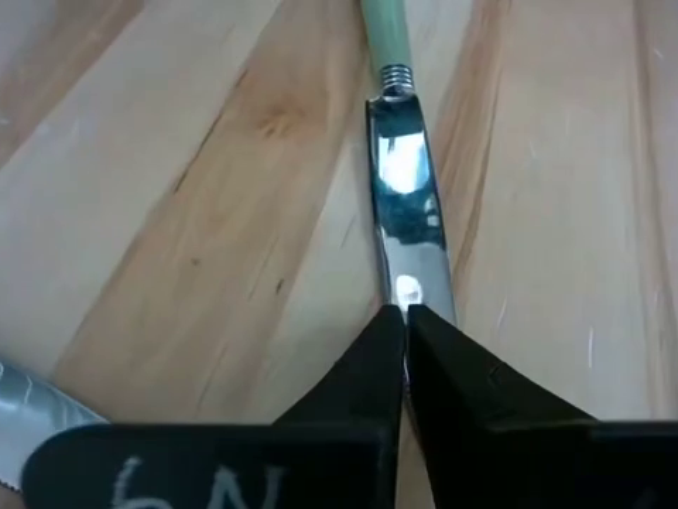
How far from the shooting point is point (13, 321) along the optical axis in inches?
3.71

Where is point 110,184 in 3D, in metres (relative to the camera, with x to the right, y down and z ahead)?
(-0.051, -0.016, 0.106)

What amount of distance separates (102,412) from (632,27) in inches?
7.19

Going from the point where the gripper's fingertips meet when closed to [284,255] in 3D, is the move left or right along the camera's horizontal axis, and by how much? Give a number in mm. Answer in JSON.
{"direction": "left", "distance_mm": 29}

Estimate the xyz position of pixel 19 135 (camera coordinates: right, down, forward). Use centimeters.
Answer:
(-7.4, -2.8, 11.1)

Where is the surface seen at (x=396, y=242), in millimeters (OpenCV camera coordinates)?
(13, -3, 102)

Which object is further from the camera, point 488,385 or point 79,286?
point 79,286

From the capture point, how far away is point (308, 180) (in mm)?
111

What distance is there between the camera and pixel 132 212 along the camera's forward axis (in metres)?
0.104

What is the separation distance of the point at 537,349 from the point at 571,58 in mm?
94

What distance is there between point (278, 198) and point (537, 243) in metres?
0.061

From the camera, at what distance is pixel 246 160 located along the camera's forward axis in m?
0.112

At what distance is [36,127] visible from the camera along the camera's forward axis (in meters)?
0.112

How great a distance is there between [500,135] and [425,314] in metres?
0.056

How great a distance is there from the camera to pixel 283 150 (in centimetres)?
11.4

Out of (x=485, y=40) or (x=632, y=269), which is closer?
(x=632, y=269)

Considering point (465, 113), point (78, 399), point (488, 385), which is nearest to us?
point (488, 385)

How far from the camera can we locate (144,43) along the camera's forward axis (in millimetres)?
127

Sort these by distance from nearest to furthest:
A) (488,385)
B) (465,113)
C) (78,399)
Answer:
(488,385) < (78,399) < (465,113)

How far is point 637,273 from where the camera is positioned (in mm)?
103

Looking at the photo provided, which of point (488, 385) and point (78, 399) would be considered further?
point (78, 399)

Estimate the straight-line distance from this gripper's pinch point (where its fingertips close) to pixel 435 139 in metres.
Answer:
0.050

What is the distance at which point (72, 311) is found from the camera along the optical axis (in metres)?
0.095

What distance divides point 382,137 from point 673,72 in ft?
0.327

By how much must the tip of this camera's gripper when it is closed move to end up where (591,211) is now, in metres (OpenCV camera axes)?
(0.044, -0.029, 0.001)

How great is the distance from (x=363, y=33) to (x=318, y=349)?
0.095 m

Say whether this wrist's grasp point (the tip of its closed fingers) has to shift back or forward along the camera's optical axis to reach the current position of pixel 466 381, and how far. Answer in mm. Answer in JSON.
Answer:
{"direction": "back", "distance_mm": 38}
